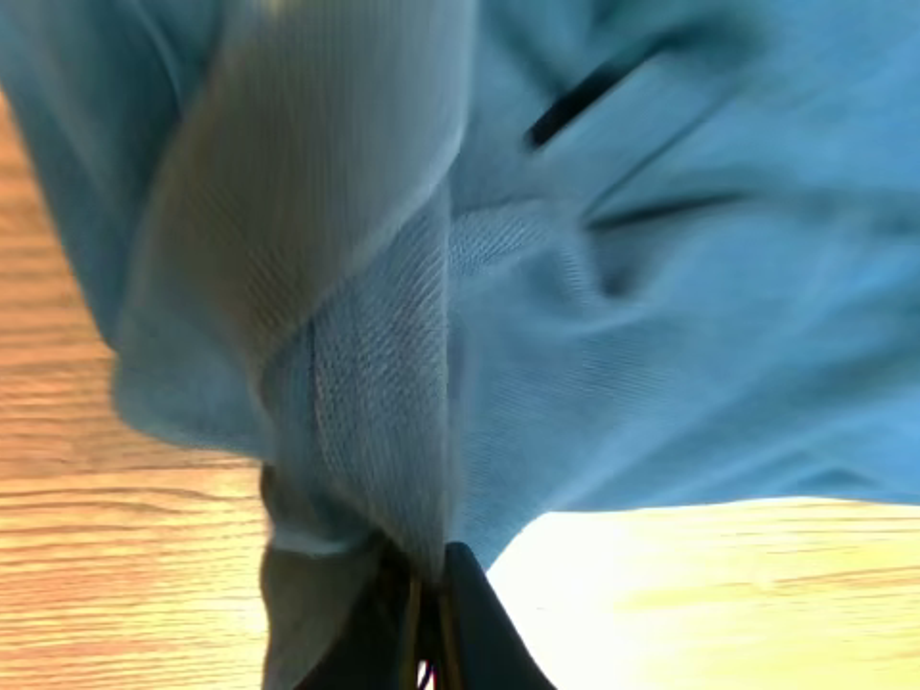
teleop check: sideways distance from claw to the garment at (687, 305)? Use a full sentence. In the left-right direction, the garment at (687, 305) is displaced from the claw by 3.3 in to the right.
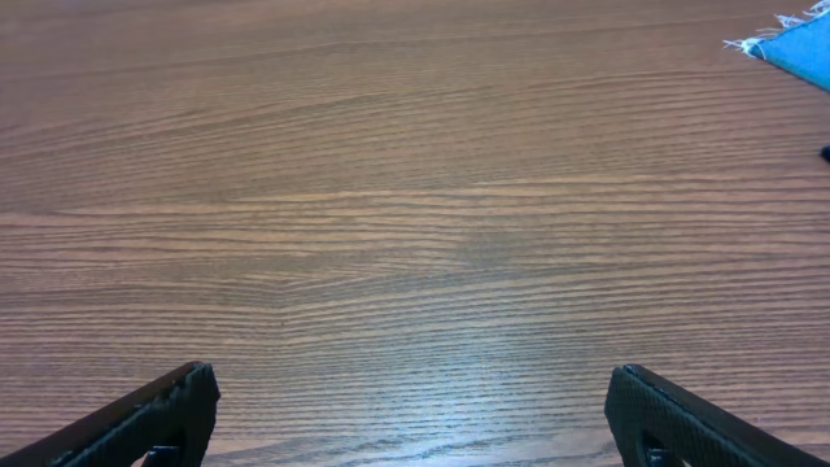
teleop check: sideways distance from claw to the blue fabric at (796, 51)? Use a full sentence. In the left-right direction, the blue fabric at (796, 51) is displaced from the claw by 12.6 in to the right.
